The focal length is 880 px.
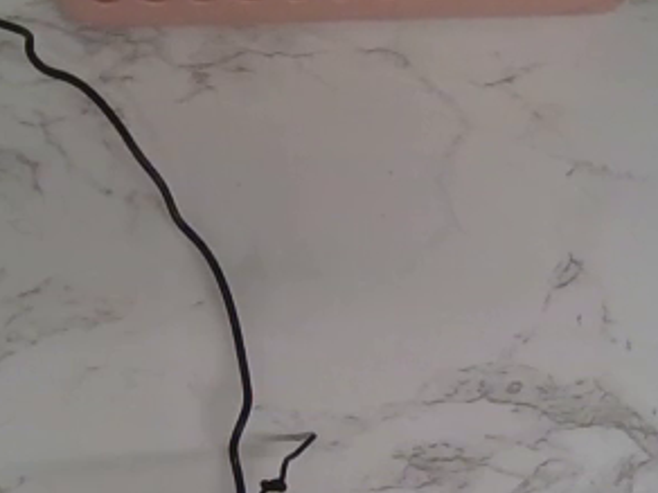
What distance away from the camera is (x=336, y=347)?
284 millimetres

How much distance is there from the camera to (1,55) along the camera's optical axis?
0.957 ft

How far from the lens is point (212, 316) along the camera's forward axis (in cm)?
28.0

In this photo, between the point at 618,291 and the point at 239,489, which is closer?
the point at 239,489

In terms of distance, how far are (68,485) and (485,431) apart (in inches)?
5.26

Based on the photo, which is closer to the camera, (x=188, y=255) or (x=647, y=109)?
(x=188, y=255)

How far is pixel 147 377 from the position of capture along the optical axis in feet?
0.894

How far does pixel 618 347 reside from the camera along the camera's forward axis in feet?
0.978

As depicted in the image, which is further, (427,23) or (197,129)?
(427,23)

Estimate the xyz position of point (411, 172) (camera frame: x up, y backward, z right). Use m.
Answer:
(0.024, -0.303, 0.028)

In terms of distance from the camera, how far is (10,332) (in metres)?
0.270

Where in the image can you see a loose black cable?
[170,201]

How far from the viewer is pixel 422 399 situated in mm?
283

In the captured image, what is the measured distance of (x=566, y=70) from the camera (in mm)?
321

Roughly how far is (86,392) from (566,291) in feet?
0.531

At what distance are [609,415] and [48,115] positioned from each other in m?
0.209

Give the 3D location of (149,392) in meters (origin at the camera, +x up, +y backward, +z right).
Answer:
(-0.046, -0.271, -0.056)

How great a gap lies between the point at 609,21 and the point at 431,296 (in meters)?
0.123
